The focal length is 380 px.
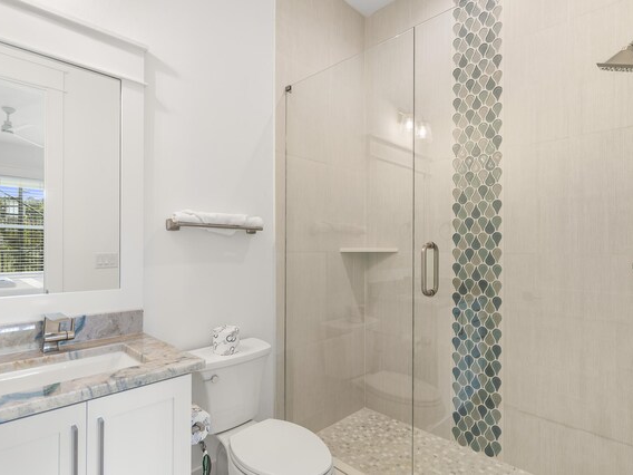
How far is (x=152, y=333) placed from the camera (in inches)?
63.8

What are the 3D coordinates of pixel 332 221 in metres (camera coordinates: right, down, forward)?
(0.09, -0.09, 2.08)

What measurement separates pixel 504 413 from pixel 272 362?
1201 millimetres

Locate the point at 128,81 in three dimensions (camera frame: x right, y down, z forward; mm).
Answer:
(-783, -647, 1553)

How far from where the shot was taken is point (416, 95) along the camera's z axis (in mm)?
1840

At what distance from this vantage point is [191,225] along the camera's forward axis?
167 cm

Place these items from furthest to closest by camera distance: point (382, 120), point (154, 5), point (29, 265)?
point (382, 120) > point (154, 5) > point (29, 265)

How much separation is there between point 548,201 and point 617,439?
3.37 ft

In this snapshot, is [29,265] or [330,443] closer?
[29,265]

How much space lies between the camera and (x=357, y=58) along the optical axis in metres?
2.05

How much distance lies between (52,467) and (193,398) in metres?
0.66

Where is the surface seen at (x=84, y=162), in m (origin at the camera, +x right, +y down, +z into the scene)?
(-0.90, -0.29, 1.44)

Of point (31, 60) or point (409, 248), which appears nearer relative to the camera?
point (31, 60)

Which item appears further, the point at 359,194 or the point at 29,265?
the point at 359,194

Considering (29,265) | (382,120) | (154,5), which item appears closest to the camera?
(29,265)

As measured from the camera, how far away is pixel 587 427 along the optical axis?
5.44ft

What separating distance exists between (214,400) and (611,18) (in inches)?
89.8

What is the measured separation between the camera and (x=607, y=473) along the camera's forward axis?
5.38 feet

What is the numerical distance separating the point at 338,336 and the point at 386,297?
359 millimetres

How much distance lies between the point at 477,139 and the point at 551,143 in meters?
0.31

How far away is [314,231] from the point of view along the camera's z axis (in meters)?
2.10

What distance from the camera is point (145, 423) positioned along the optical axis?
1.11 meters

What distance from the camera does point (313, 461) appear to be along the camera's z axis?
1.37 m
